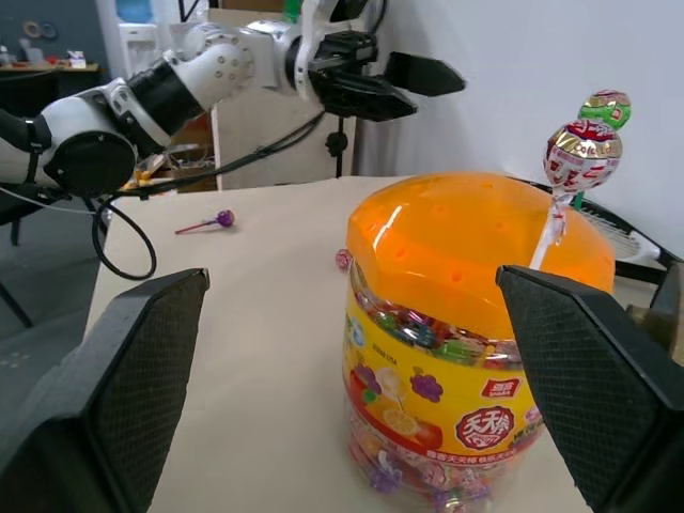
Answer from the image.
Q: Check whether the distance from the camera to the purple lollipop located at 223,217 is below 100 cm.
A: Yes.
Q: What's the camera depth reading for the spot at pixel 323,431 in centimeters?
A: 34.3 cm.
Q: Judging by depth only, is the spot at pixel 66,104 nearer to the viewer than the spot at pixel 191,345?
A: No.
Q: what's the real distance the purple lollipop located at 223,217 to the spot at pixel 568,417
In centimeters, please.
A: 57.0 cm.
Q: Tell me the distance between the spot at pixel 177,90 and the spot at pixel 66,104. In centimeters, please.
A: 8.8 cm.
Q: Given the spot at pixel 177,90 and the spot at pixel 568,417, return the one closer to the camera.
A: The spot at pixel 568,417.
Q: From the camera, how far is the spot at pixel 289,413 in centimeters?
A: 35.6 cm.
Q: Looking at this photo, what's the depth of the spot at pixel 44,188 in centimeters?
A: 33.8 cm.
